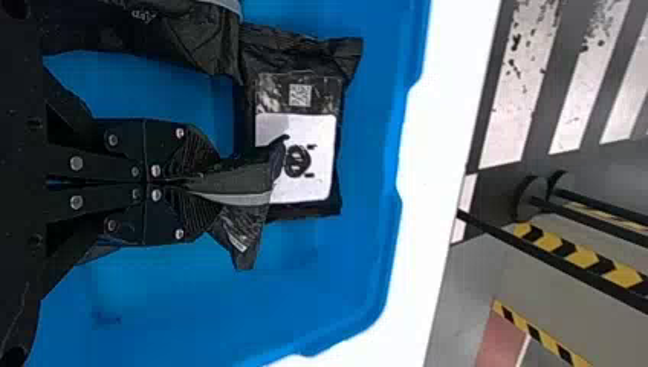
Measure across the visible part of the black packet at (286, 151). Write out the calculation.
True size ≈ 12.9 cm
Edge pixels: (277, 218), (302, 35)
Apparent size = √((302 − 277)² + (218 − 35)²) = 185 px
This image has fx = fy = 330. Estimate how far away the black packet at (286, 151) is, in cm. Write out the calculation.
Depth = focal length × true size / apparent size = 330 × 12.9 / 185 = 23.0 cm
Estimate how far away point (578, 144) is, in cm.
232.2
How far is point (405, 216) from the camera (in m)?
0.369
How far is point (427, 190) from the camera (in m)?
0.373
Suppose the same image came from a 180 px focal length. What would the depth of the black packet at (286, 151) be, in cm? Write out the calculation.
Depth = focal length × true size / apparent size = 180 × 12.9 / 185 = 12.6 cm
